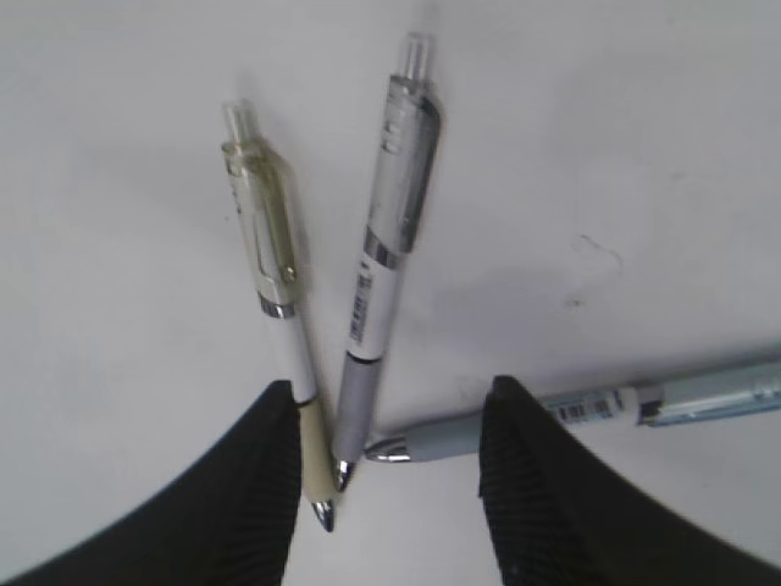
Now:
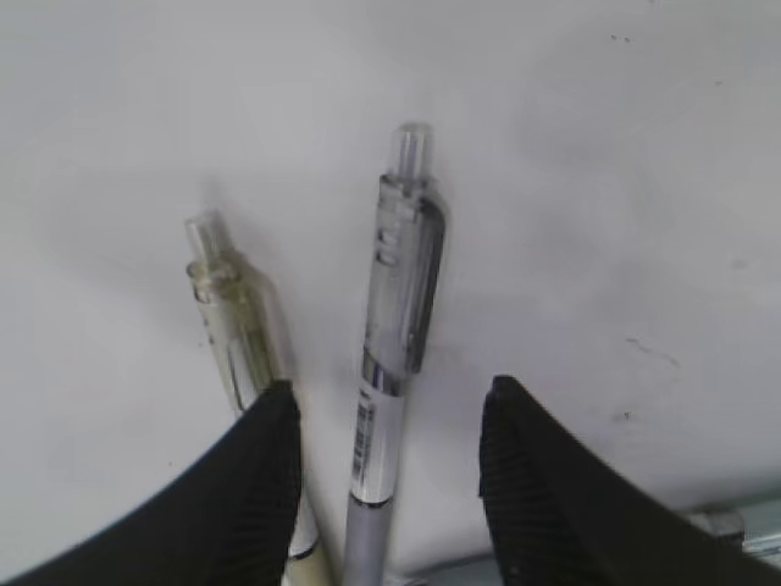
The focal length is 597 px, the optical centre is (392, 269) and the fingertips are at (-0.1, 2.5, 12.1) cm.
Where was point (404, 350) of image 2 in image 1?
[400, 232]
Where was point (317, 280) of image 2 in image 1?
[330, 166]
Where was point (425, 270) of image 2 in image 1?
[421, 163]
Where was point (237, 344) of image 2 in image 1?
[261, 215]
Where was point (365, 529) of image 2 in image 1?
[357, 383]
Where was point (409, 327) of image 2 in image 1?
[405, 212]
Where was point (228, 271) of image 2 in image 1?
[257, 152]
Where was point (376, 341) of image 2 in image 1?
[377, 219]
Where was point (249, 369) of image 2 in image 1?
[270, 237]
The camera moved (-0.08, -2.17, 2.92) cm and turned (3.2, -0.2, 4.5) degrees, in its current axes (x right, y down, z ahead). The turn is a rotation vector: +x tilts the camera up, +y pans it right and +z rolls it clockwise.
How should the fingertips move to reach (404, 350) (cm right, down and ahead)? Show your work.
Same point in image 1: (400, 232)
Lens distortion: small
With the camera's turn undone = (400, 232) rotated by (-3.2, 0.2, -4.5) degrees = (400, 265)
Disparity in y = 265 - 350 = -85 px
Pixels from centre = 265 - 269 = -4 px
Depth = (focal length * move down - pixels from centre * move ahead) / disparity = (597 * (-2.17) - (-4) * 2.92) / (-85) = (-1295.49 - (-11.68)) / (-85) = -1283.81 / (-85) = 15.1 cm
Right of the camera = (x - centre x) * depth / focal length = (404 - 392) * 15.1 / 597 = 0.3 cm
Down from the camera = (y - centre y) * depth / focal length = (350 - 269) * 15.1 / 597 = 2.0 cm
From the fingertips = (right, down, depth) - fingertips = (0.3, 2.0, 15.1) - (-0.1, 2.5, 12.1) = (0.4, -0.5, 3.0) cm
Between the fingers? no
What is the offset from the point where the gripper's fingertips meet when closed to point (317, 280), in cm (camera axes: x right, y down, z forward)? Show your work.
Same point in image 1: (330, 166)
Lens distortion: small
With the camera's turn undone = (330, 166) rotated by (-3.2, 0.2, -4.5) degrees = (326, 205)
Disparity in y = 205 - 280 = -75 px
Pixels from centre = 205 - 269 = -64 px
Depth = (focal length * move down - pixels from centre * move ahead) / disparity = (597 * (-2.17) - (-64) * 2.92) / (-75) = (-1295.49 - (-186.88)) / (-75) = -1108.61 / (-75) = 14.8 cm
Right of the camera = (x - centre x) * depth / focal length = (317 - 392) * 14.8 / 597 = -1.9 cm
Down from the camera = (y - centre y) * depth / focal length = (280 - 269) * 14.8 / 597 = 0.3 cm
From the fingertips = (right, down, depth) - fingertips = (-1.9, 0.3, 14.8) - (-0.1, 2.5, 12.1) = (-1.8, -2.2, 2.7) cm
Between the fingers? no
